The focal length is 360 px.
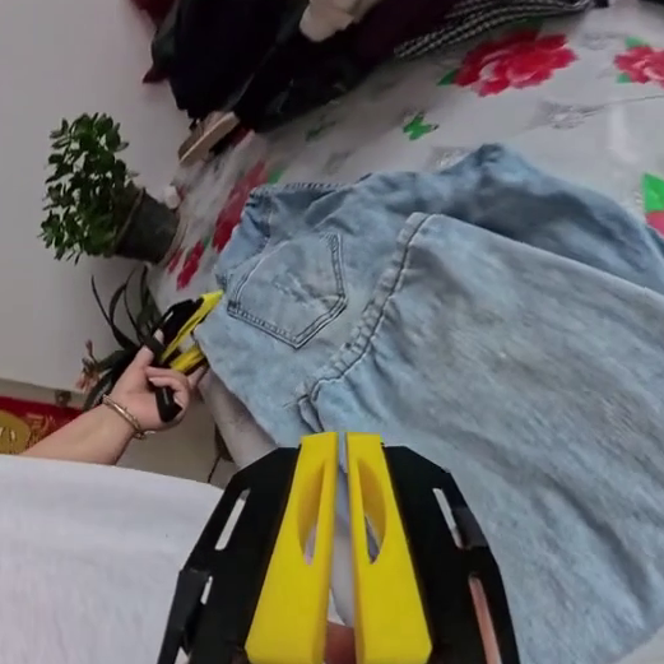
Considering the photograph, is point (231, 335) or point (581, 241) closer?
point (581, 241)

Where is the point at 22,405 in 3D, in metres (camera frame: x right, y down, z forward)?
(-1.216, 0.192, 1.079)

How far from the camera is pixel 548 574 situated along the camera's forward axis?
13.3 cm

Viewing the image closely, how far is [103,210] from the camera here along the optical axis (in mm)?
781

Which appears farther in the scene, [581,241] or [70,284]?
[70,284]

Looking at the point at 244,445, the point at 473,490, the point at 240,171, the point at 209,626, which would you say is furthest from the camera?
the point at 240,171

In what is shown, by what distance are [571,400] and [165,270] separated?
37.94 inches

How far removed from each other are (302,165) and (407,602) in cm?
54.9

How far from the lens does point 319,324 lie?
337 mm

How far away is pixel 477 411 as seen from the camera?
197mm

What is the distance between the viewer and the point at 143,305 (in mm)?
1076

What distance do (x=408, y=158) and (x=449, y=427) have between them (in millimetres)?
268

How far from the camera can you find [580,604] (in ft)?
0.375

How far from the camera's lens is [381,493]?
8.5 centimetres

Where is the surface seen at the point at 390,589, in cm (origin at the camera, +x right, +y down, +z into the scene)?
(1.2, 5.0, 5.8)

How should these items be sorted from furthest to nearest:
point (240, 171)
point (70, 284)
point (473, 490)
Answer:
1. point (70, 284)
2. point (240, 171)
3. point (473, 490)

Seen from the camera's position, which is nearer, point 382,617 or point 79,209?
point 382,617

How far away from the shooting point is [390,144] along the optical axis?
0.375 m

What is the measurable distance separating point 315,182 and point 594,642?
1.696 feet

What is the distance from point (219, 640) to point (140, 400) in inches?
15.94

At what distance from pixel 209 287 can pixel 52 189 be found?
1.949ft

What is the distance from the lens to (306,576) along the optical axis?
6.1 cm

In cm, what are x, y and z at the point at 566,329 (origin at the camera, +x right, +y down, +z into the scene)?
(13.2, -0.9, 18.2)
